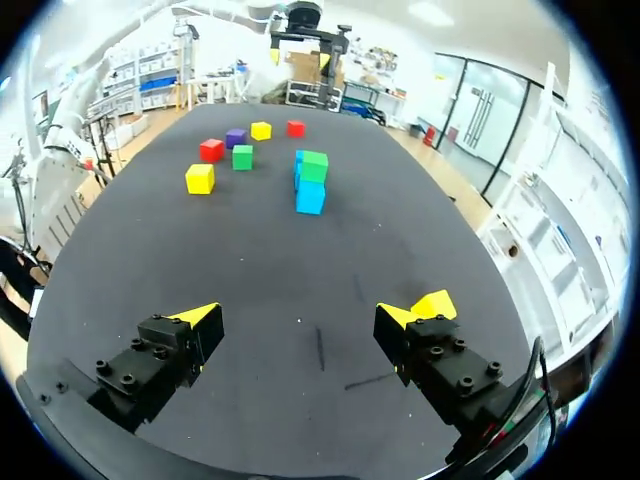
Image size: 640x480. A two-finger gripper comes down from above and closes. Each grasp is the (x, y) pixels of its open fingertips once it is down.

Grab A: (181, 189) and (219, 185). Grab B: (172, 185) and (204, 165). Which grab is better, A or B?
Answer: A

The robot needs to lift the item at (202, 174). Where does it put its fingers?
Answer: [[184, 184], [219, 184]]

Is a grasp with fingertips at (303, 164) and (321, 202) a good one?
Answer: Yes

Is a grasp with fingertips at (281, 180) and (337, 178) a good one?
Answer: Yes

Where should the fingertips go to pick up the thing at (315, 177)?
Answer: [[290, 179], [332, 186]]

